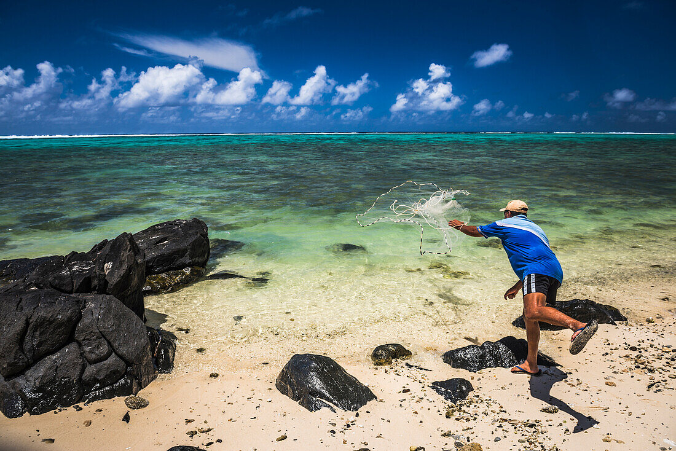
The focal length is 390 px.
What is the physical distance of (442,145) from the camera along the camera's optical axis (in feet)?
197

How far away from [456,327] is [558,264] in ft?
6.30

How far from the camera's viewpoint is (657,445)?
10.2ft

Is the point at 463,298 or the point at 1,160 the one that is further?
the point at 1,160

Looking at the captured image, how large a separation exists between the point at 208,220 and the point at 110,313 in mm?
8182

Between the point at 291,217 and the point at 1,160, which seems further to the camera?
the point at 1,160

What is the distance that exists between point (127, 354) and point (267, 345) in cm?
165

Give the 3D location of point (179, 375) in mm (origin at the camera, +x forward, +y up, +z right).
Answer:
(4383, -1665, -1761)

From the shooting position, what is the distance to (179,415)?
144 inches

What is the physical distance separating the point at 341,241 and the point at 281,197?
6910 millimetres

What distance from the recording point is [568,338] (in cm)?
505

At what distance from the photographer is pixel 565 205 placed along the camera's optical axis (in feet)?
46.4

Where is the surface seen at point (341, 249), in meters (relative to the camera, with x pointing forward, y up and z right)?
(9.23, -0.55, 0.09)

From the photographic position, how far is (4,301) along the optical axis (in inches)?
151

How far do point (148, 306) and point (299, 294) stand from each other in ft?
7.88

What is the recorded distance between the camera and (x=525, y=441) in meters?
3.27

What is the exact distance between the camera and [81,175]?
2375cm

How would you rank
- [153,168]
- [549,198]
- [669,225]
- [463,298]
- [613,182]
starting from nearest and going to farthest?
1. [463,298]
2. [669,225]
3. [549,198]
4. [613,182]
5. [153,168]

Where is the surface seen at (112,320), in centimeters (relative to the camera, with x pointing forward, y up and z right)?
(404, -97, -232)

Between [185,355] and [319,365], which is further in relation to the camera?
[185,355]

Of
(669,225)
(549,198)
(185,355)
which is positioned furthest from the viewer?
(549,198)

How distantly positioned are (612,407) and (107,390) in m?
4.78

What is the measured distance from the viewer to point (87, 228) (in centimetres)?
1112
